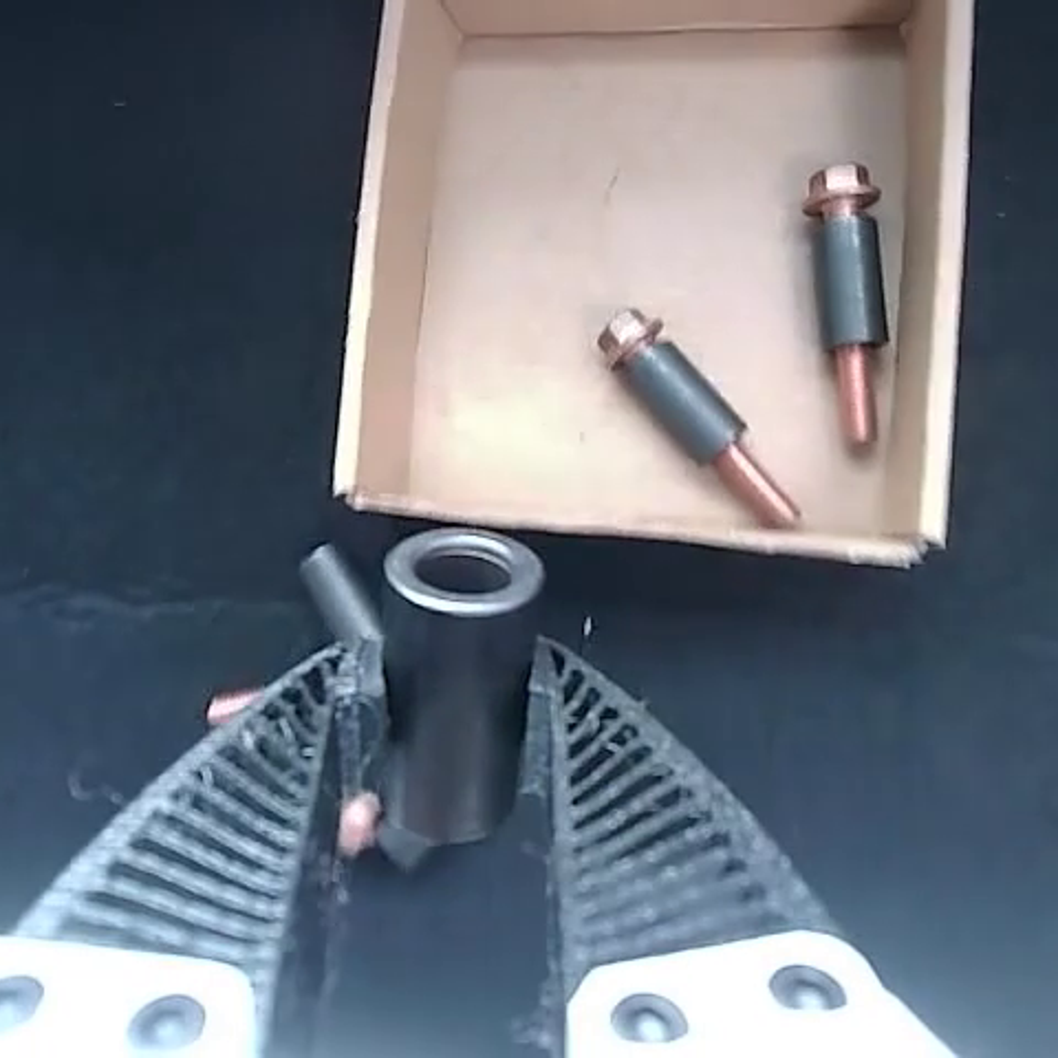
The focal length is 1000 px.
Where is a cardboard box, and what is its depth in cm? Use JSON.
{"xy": [580, 159], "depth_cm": 30.4}
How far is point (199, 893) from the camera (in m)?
0.09
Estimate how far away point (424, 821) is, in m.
0.13
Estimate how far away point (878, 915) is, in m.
0.28
